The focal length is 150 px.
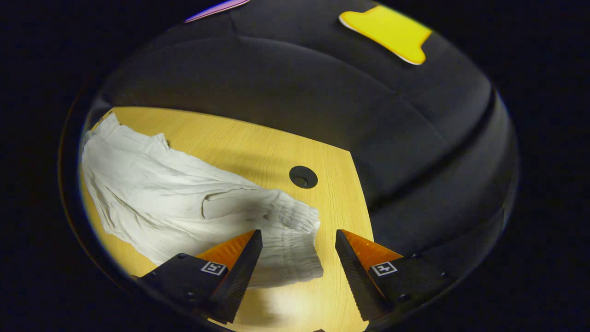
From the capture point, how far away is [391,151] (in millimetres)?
384

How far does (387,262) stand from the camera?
0.209 feet

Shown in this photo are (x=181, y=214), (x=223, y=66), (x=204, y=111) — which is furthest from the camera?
(x=204, y=111)

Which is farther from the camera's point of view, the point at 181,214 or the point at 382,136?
the point at 382,136

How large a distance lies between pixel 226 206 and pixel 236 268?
107mm

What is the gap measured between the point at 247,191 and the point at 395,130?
383 mm

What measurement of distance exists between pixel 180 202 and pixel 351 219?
26.0 centimetres

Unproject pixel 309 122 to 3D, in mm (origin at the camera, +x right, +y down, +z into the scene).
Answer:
(34, -127, 335)

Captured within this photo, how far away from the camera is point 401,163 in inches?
15.36

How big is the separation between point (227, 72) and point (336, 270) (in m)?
0.418

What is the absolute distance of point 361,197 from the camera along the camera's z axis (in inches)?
10.70

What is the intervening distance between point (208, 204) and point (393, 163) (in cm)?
49.9

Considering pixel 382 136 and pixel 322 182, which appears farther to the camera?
pixel 382 136

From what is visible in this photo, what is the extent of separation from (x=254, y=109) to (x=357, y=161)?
0.346 metres

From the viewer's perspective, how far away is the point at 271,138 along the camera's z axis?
31.9 centimetres

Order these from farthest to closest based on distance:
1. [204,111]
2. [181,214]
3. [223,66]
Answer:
[204,111]
[223,66]
[181,214]

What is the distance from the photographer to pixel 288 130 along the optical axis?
36.3 cm

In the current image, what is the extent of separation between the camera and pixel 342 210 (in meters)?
0.234

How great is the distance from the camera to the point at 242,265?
0.254 feet

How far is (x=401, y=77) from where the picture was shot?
7.03 inches

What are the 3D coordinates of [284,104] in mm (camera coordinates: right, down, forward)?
(-25, -158, 289)

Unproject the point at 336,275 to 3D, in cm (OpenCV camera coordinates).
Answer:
(5.5, 16.2, 14.4)
